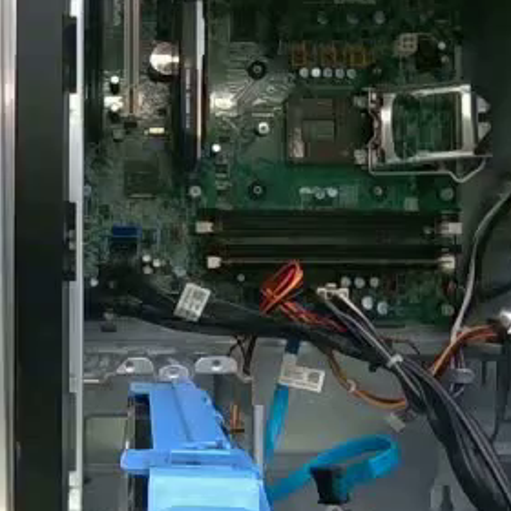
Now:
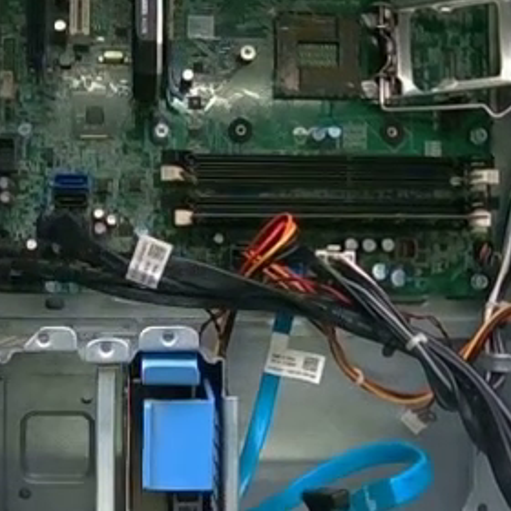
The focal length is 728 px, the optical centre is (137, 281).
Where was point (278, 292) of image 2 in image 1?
[289, 324]
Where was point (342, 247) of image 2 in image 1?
[338, 284]
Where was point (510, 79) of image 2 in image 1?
[470, 153]
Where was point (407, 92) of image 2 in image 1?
[390, 160]
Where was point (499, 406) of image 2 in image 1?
[456, 410]
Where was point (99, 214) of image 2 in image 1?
[147, 258]
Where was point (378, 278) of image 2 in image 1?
[366, 308]
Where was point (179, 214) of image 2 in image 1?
[210, 259]
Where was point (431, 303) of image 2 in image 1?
[409, 327]
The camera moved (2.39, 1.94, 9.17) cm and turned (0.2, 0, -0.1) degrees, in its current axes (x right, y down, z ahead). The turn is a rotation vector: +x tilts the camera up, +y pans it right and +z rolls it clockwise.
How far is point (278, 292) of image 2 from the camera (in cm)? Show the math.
Same point in image 1: (289, 324)
Lens distortion: small
Without the rotation = (289, 324) rotated by (-0.2, 0, 0.1) degrees = (289, 327)
Shift in y = 327 - 292 = 35 px
Pixels from centre = 327 - 281 = 46 px
Depth = (focal length * move down - pixels from centre * move ahead) / shift = (728 * 1.94 - 46 * 9.17) / 35 = (1412.32 - 421.82) / 35 = 990.5 / 35 = 28.3 cm
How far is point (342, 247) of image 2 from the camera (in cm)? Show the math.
Same point in image 1: (338, 284)
Lens distortion: small
Without the rotation = (338, 284) rotated by (-0.2, 0, 0.1) degrees = (338, 287)
Shift in y = 287 - 247 = 40 px
Pixels from centre = 287 - 281 = 6 px
Depth = (focal length * move down - pixels from centre * move ahead) / shift = (728 * 1.94 - 6 * 9.17) / 40 = (1412.32 - 55.02) / 40 = 1357.3 / 40 = 33.9 cm
